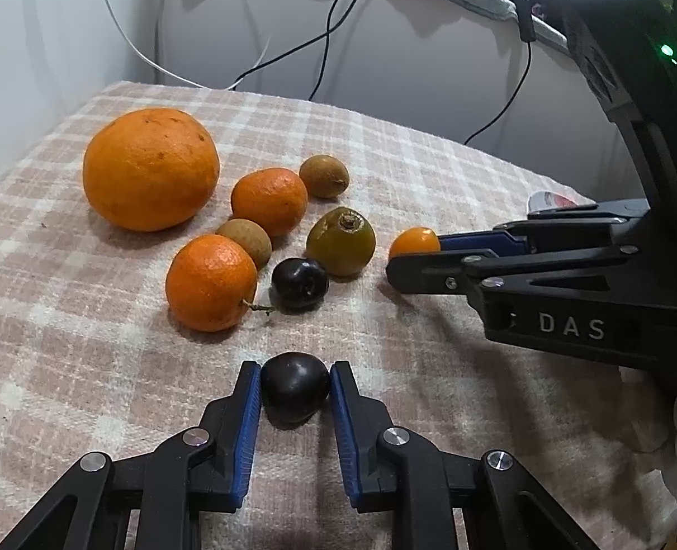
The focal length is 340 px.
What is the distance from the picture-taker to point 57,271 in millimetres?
125

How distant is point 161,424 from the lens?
101mm

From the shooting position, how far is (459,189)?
26.7 cm

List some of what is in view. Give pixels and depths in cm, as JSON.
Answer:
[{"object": "dark plum", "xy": [294, 395], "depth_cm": 11.0}]

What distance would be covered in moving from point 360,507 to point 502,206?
27.5 cm

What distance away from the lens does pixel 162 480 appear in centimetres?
5.7

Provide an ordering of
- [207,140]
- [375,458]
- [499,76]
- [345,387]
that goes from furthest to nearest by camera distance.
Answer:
1. [499,76]
2. [207,140]
3. [345,387]
4. [375,458]

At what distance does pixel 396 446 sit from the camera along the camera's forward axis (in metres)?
0.075

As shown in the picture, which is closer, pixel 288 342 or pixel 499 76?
pixel 288 342

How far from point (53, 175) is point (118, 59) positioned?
0.226m

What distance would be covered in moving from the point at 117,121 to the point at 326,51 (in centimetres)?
36.1

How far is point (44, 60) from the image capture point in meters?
0.161

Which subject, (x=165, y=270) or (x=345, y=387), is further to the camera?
(x=165, y=270)

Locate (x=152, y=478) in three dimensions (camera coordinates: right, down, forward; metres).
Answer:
(-0.039, 0.044, 0.057)

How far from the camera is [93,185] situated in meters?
0.125

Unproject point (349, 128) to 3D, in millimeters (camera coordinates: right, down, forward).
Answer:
(12, -129, 284)

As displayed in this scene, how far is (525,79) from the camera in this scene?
16.16 inches

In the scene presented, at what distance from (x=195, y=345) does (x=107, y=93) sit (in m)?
0.298
